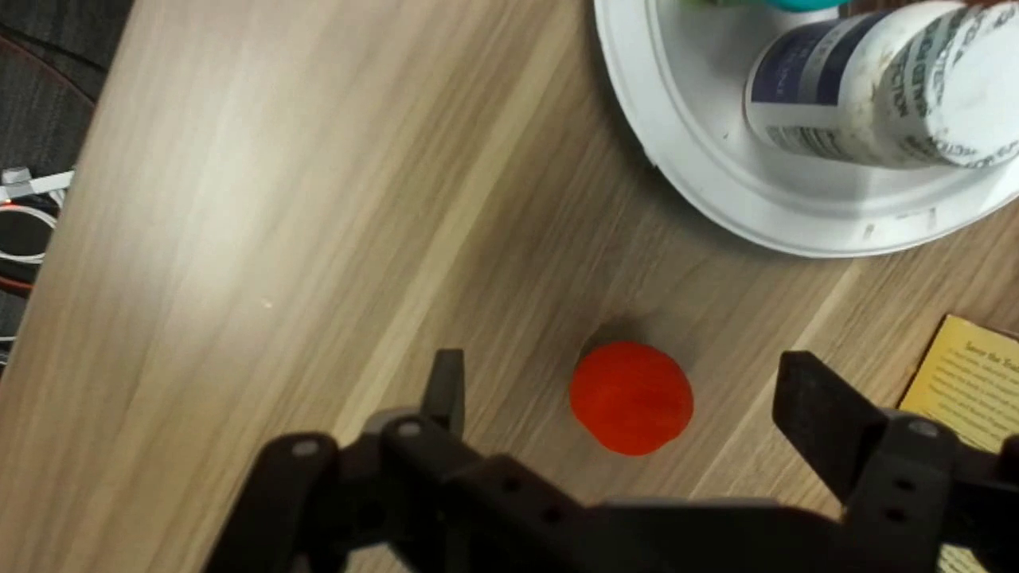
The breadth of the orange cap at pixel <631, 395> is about 4.3 cm.
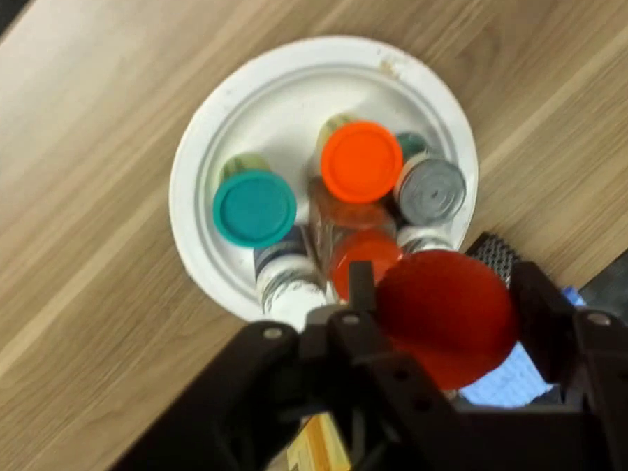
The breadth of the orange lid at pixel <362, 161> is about 5.0 cm.
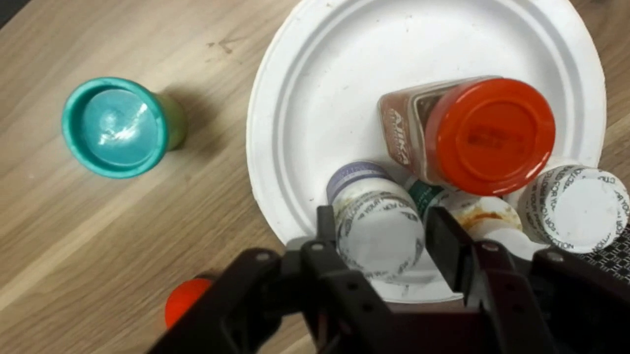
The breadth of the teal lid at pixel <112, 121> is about 5.1 cm.
